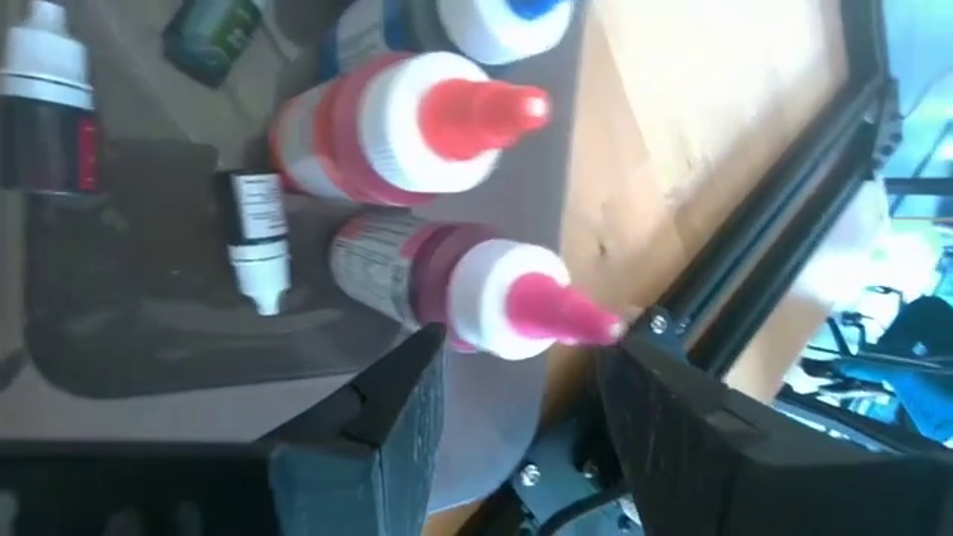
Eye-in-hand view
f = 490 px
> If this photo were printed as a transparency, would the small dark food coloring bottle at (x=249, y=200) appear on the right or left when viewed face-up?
left
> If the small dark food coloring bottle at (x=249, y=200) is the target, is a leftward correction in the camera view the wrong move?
no
